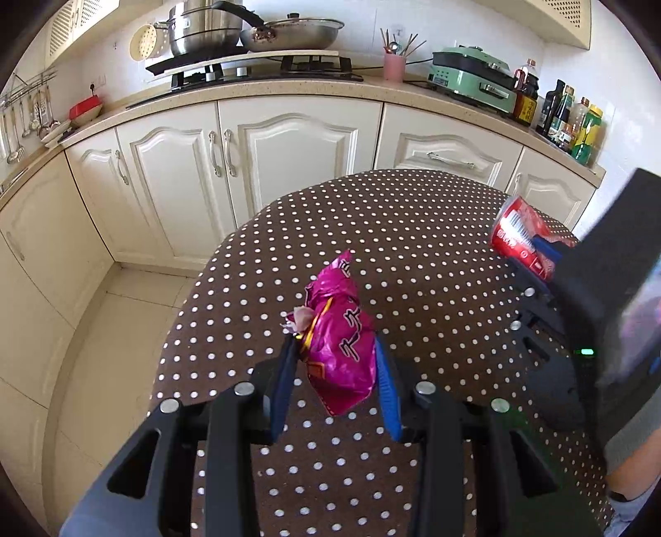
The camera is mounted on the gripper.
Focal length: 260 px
Could you tell me whether the pink wrapper @ <338, 342> would fit into a gap 5 cm wide? Yes or no? Answer: yes
Work out how far the crushed red can @ <517, 222> is from the camera's viewpoint. Use cm. Number only. Answer: 16.8
